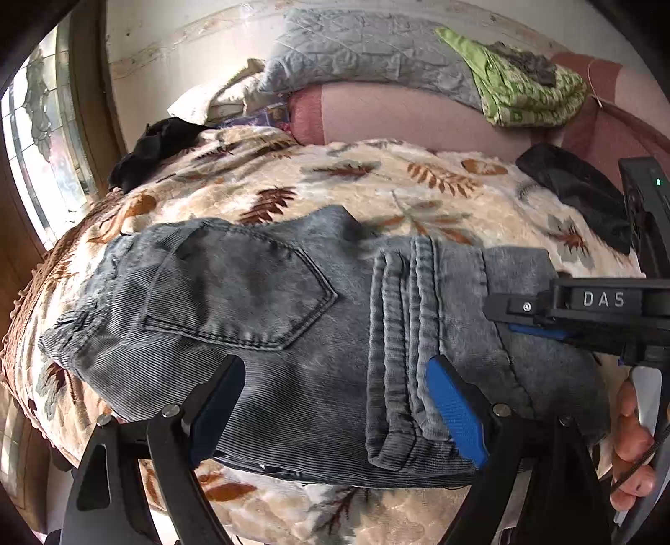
does pixel (346, 130) sit further than 300 mm away from the lens yes
How far apart are pixel (256, 227) and pixel (224, 141) in real space, point to point? [mm] 513
Compute the depth of pixel (224, 141) in camera coordinates. [mm] 575
Need depth of pixel (363, 237) from the camera. [mm] 247
